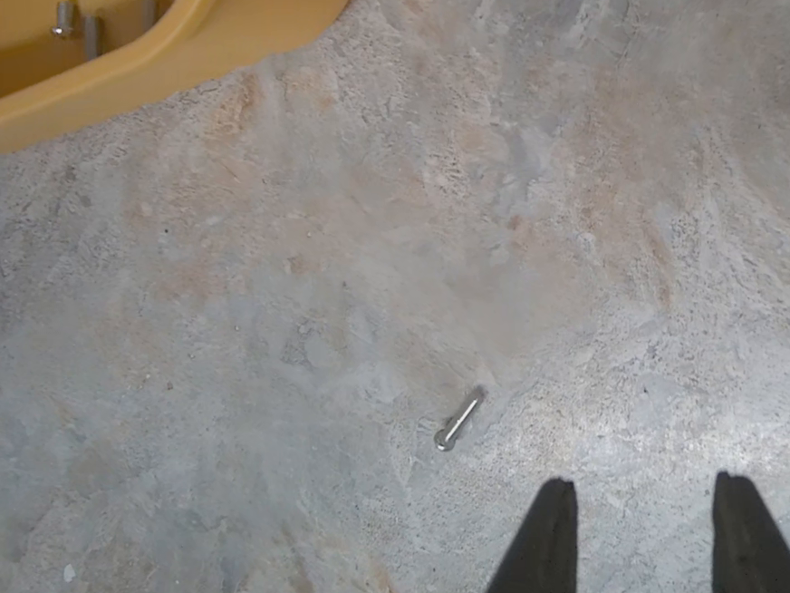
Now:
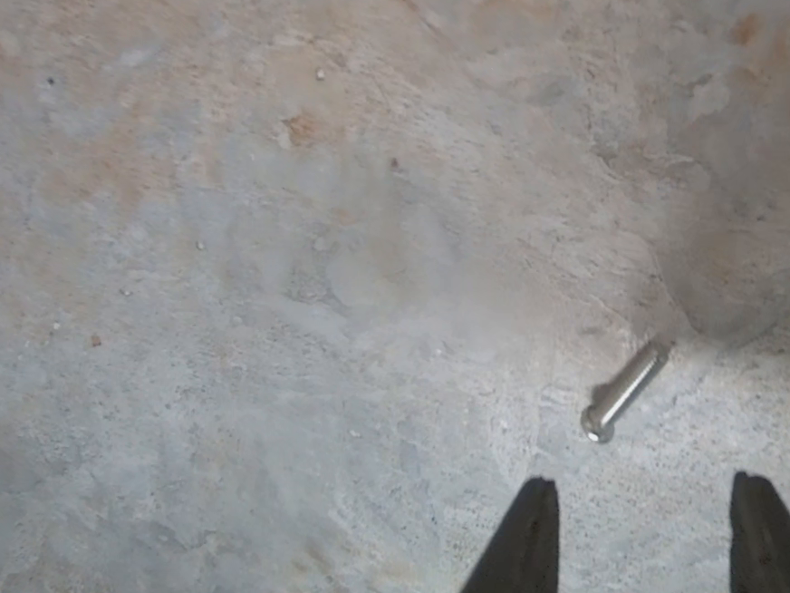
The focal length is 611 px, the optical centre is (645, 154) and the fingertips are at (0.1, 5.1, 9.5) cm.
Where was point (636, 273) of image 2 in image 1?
[467, 350]
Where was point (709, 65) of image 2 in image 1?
[498, 239]
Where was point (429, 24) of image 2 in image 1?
[364, 211]
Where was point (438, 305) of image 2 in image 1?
[363, 367]
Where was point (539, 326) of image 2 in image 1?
[417, 381]
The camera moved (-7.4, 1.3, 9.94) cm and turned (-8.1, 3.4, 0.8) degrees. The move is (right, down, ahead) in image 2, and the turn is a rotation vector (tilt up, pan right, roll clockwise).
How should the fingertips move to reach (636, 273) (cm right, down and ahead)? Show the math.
Match in image 1: (467, 350)
Lens distortion: small
Corrected for the turn = (467, 350) rotated by (8.1, -3.4, -0.8) degrees = (436, 264)
Disparity in x = 436 - 636 = -200 px
Pixels from centre = 436 - 645 = -209 px
Depth = (focal length * move right - pixels from centre * move ahead) / disparity = (611 * (-7.4) - (-209) * 9.94) / (-200) = (-4521.4 - (-2077.46)) / (-200) = -2443.94 / (-200) = 12.2 cm
Right of the camera ~ -0.2 cm
Down from the camera ~ 2.2 cm
From the fingertips = (right, down, depth) - fingertips = (-0.2, 2.2, 12.2) - (0.1, 5.1, 9.5) = (-0.3, -2.9, 2.7) cm
Between the fingers? no
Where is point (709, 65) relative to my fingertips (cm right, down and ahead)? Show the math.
Match in image 1: (498, 239)
Lens distortion: small
Corrected for the turn = (498, 239) rotated by (8.1, -3.4, -0.8) degrees = (461, 155)
Disparity in x = 461 - 709 = -248 px
Pixels from centre = 461 - 645 = -184 px
Depth = (focal length * move right - pixels from centre * move ahead) / disparity = (611 * (-7.4) - (-184) * 9.94) / (-248) = (-4521.4 - (-1828.96)) / (-248) = -2692.44 / (-248) = 10.9 cm
Right of the camera = (x - centre x) * depth / focal length = (709 - 645) * 10.9 / 611 = 1.1 cm
Down from the camera = (y - centre y) * depth / focal length = (65 - 154) * 10.9 / 611 = -1.6 cm
From the fingertips = (right, down, depth) - fingertips = (1.1, -1.6, 10.9) - (0.1, 5.1, 9.5) = (1.0, -6.7, 1.4) cm
Between the fingers? no
